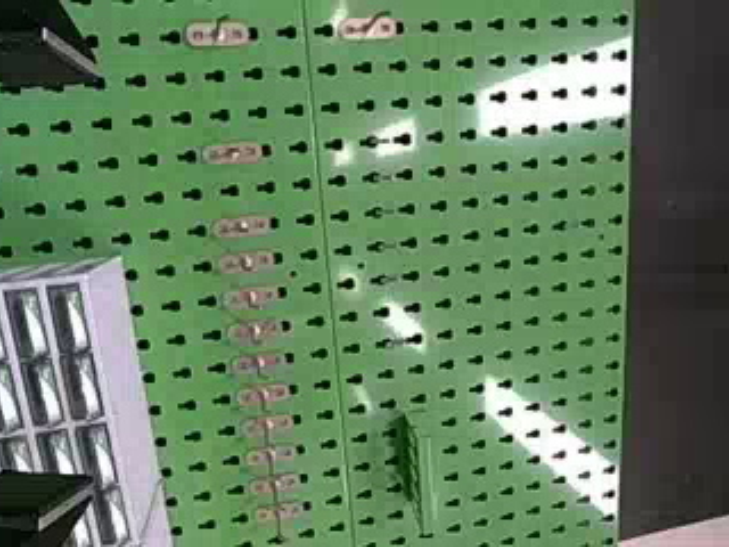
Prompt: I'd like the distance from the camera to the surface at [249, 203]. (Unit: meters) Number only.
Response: 0.664

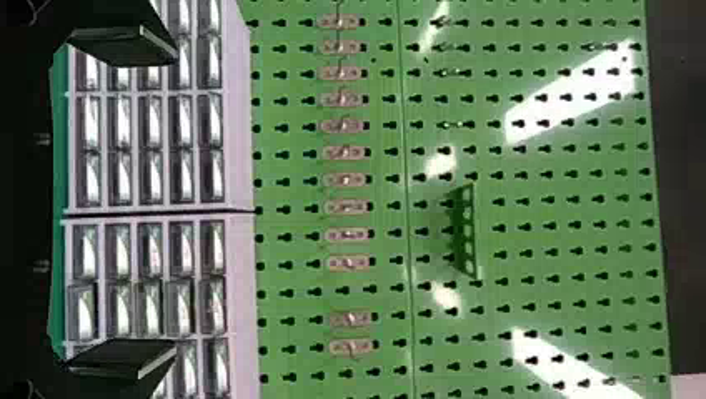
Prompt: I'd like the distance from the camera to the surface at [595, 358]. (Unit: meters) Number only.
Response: 0.666

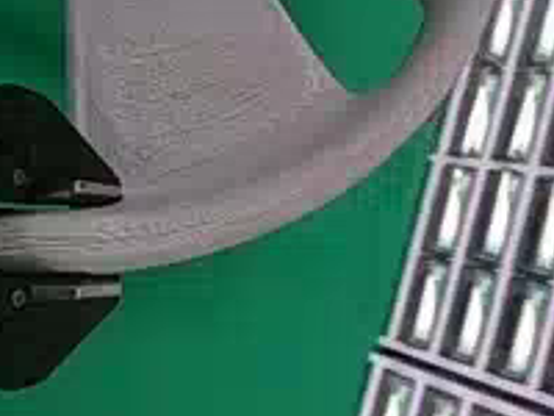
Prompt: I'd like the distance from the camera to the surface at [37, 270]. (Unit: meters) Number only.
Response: 0.132

